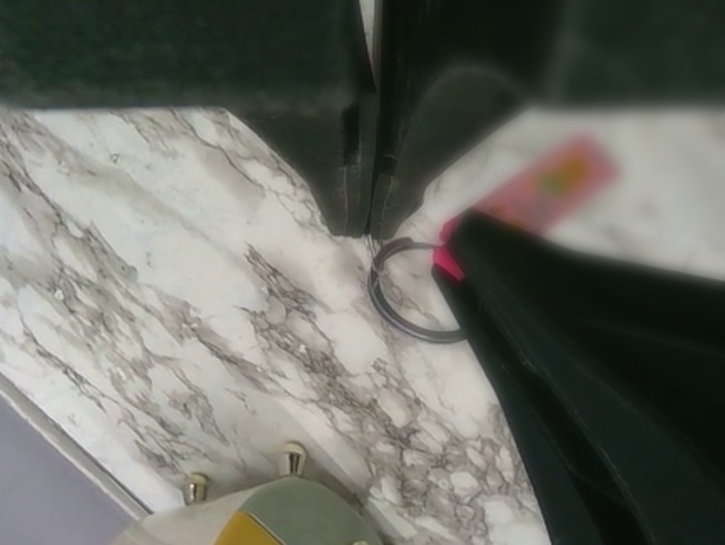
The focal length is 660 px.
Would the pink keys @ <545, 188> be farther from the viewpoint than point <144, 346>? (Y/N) N
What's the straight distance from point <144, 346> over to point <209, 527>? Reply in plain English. Measured point to point, point <144, 346> and point <209, 527> are 6.2 in apart.
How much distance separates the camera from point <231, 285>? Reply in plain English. The estimated depth of point <231, 285> from the camera is 18.4 in.
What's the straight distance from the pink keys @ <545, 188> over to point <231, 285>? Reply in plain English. Point <231, 285> lies at a distance from the pink keys @ <545, 188> of about 12.1 in.
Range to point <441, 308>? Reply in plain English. Point <441, 308> sits 17.1 in from the camera.
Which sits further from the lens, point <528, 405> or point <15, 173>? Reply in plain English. Of point <15, 173> and point <528, 405>, the one farther from the camera is point <15, 173>.
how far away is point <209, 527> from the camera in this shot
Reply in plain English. The range from the camera to point <209, 527> is 18.0 in.
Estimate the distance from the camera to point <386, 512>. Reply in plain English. The picture puts point <386, 512> at a depth of 22.5 in.
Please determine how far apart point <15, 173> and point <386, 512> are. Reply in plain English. Measured in 3D, the distance from point <15, 173> to point <386, 512> is 16.0 in.
